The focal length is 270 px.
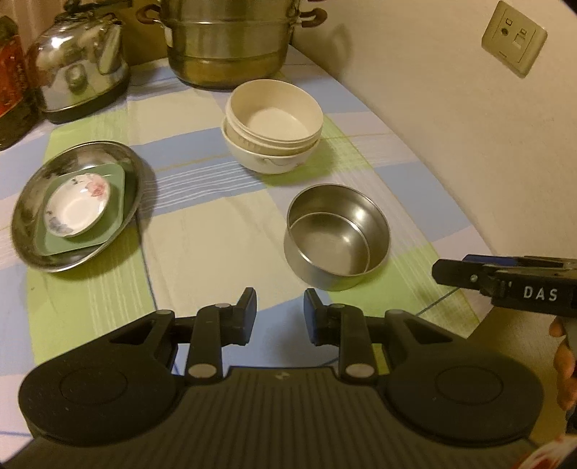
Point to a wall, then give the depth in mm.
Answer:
(450, 108), 350 mm

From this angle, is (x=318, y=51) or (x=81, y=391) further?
(x=318, y=51)

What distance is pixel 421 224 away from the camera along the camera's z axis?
35.3 cm

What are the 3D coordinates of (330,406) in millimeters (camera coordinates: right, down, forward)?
(10, 39, 48)

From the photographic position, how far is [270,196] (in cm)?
34.1

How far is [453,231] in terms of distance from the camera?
356 mm

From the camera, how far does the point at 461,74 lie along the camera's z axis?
0.301m

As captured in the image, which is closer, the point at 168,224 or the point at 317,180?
the point at 168,224

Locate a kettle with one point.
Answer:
(77, 61)

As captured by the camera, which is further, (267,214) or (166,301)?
(267,214)

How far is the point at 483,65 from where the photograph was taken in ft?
0.843

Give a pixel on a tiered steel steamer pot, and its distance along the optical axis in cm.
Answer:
(230, 39), 37.1 cm

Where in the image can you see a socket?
(514, 36)

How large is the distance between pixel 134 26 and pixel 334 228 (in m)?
0.632

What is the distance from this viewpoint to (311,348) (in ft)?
0.809

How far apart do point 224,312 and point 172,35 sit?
50.9 centimetres

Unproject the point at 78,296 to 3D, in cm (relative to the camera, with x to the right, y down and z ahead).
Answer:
(-23.0, 7.6, 23.2)

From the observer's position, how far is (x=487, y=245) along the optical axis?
357 millimetres

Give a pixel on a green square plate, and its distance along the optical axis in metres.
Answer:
[114,208], 0.298 metres

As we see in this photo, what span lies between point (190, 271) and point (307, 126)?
238 millimetres

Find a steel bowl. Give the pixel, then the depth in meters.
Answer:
(337,237), 0.322 meters

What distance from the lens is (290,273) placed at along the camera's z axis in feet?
0.946

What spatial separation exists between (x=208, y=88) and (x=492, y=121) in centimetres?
51.1
